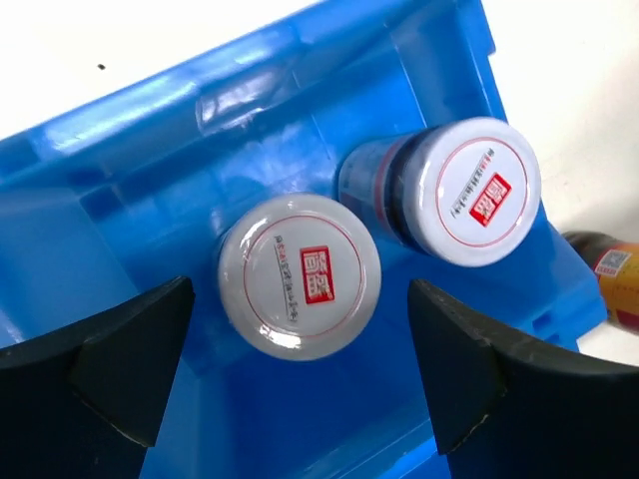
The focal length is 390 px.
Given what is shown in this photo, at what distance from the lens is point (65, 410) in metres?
0.076

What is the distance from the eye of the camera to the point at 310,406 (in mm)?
177

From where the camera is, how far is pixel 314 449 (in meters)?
0.153

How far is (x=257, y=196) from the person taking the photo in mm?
231

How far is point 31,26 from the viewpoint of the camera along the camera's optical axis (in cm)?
19.0

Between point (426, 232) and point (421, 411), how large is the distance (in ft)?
0.232

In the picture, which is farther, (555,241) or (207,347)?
(207,347)

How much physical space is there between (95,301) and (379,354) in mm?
129

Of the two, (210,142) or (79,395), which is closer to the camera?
(79,395)

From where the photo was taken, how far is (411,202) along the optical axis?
0.505 ft

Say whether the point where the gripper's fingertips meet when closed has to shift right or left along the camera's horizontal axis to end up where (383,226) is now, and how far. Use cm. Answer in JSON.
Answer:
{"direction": "right", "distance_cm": 3.9}

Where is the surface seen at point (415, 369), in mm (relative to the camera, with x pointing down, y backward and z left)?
(55, -170, -45)

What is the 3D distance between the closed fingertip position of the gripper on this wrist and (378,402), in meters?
0.060

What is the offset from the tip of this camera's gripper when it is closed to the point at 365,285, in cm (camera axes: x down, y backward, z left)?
(-0.1, 0.0, -2.6)

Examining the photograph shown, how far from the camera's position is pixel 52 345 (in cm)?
8.2

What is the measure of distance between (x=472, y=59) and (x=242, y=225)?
0.147m

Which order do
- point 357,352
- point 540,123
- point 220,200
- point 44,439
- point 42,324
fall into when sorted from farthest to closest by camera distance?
1. point 540,123
2. point 220,200
3. point 357,352
4. point 42,324
5. point 44,439

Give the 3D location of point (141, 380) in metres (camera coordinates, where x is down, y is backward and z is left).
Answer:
(0.038, -0.109, 0.048)

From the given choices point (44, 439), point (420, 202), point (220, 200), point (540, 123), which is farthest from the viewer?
point (540, 123)

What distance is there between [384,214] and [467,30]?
0.101m

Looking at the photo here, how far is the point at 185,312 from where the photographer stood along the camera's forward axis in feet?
0.475

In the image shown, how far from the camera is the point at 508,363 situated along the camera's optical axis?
0.073 meters

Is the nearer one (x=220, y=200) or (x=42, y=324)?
(x=42, y=324)

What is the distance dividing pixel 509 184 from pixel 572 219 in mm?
184

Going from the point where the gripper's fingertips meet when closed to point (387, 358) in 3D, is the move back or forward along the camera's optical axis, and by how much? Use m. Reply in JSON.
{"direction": "forward", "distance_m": 0.035}

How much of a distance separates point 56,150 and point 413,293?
0.122 meters

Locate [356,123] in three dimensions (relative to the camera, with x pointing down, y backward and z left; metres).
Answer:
(-0.073, -0.239, -0.028)
